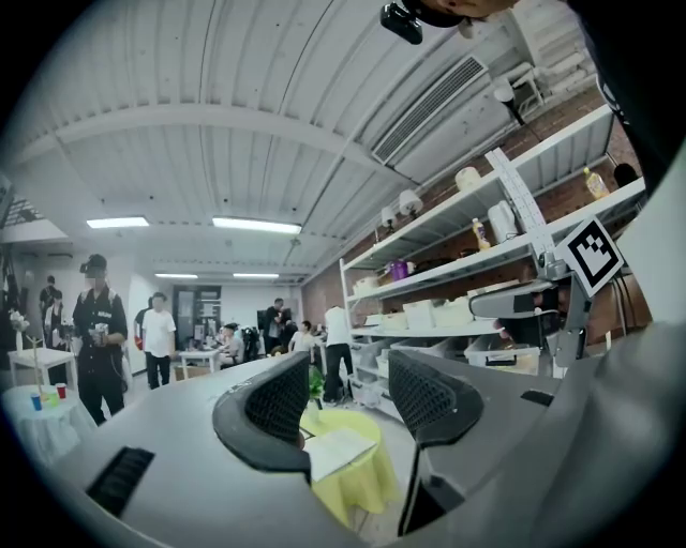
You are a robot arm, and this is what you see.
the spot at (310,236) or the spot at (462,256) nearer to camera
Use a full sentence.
Comparing the spot at (310,236) with the spot at (462,256), the nearer to the camera is the spot at (462,256).
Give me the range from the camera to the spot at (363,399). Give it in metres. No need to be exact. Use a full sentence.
Seen from the camera, the spot at (363,399) lies at a depth of 1.5 m.
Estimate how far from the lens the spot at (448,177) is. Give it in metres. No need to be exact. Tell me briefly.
The depth of the spot at (448,177) is 1.5 m.
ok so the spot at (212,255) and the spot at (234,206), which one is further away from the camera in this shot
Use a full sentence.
Of the pair the spot at (212,255) and the spot at (234,206), the one farther out is the spot at (212,255).
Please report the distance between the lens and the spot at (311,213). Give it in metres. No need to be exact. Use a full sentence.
The image puts the spot at (311,213) at a depth of 2.6 m.
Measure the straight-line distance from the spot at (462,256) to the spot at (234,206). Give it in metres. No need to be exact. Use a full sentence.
The 3D distance between the spot at (462,256) and the spot at (234,206) comes to 2.9 m.
